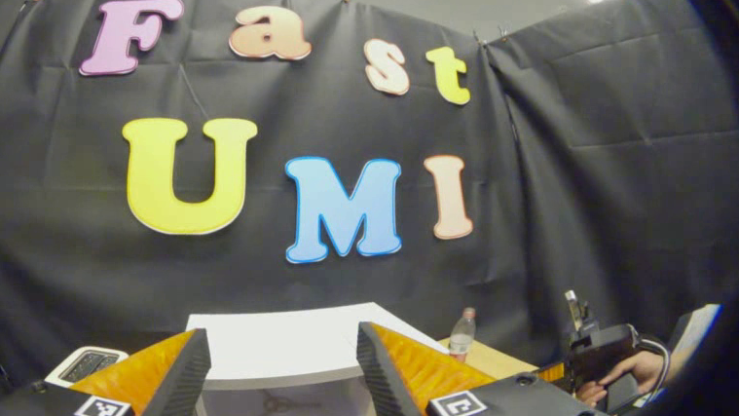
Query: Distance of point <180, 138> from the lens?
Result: 64.2 cm
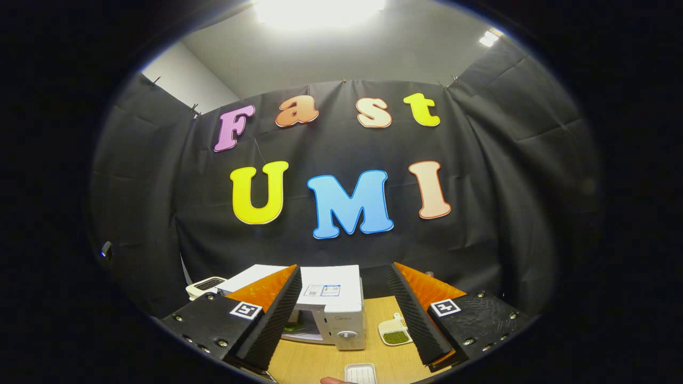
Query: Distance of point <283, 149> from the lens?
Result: 72.3 cm
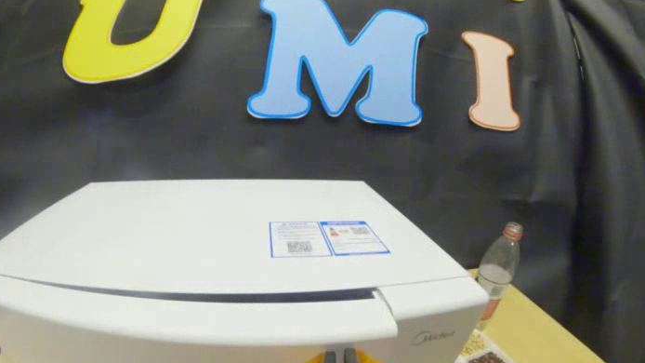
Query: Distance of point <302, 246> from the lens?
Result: 21.1 cm
